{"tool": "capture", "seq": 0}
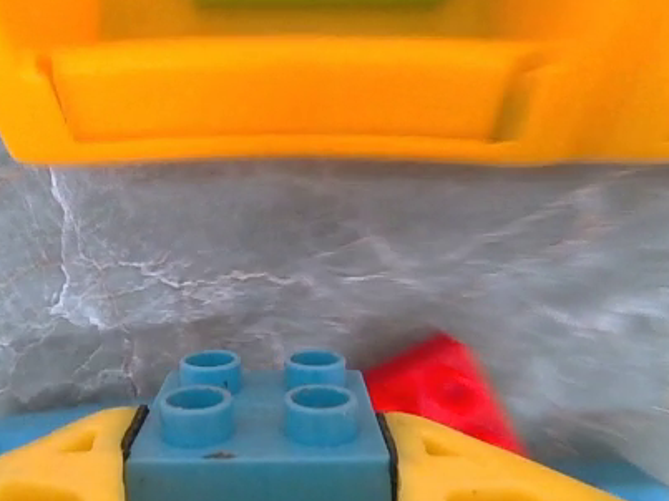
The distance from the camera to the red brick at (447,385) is 0.149 m.
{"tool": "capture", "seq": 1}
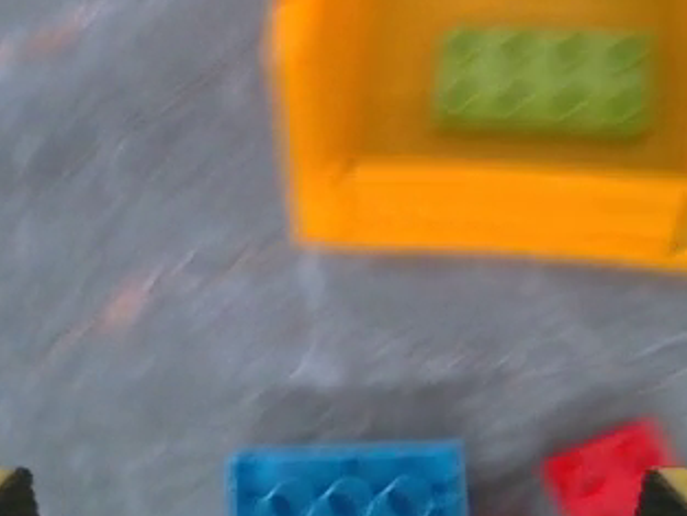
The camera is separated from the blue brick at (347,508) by 0.239 m.
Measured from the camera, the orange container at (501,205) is 0.226 m away.
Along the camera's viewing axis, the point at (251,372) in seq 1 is 0.270 m out.
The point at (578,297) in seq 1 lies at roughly 0.261 m from the camera.
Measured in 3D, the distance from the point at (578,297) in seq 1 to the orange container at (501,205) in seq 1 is 0.052 m.
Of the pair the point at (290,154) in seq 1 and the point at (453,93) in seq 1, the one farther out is the point at (453,93) in seq 1.
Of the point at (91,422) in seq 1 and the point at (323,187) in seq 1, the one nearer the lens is the point at (323,187) in seq 1.
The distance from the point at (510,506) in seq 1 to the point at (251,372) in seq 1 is 0.086 m.
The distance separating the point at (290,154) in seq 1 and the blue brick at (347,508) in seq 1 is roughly 0.097 m.
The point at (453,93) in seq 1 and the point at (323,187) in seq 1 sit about 0.059 m from each other.
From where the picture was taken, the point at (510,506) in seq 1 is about 0.255 m away.
